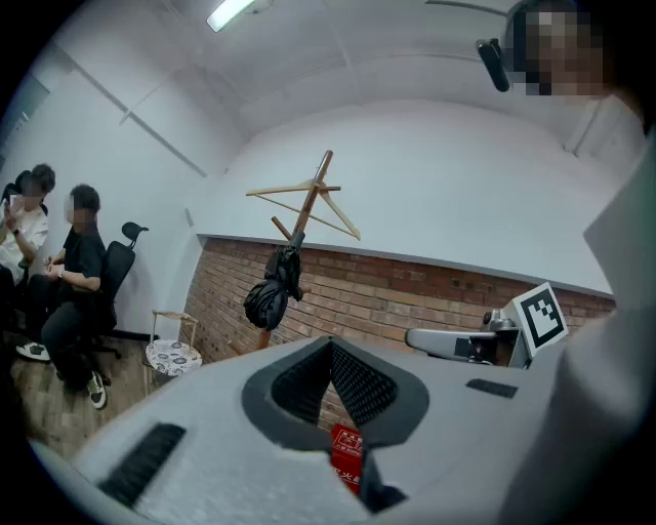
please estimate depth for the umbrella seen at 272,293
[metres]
0.324 m.
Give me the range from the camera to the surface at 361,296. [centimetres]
77.5 cm.
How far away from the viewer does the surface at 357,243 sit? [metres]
0.728 m.
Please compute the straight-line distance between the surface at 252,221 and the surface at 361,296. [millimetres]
926 mm.
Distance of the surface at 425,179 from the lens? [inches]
27.7 in.
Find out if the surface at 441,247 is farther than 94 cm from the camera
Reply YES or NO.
NO.
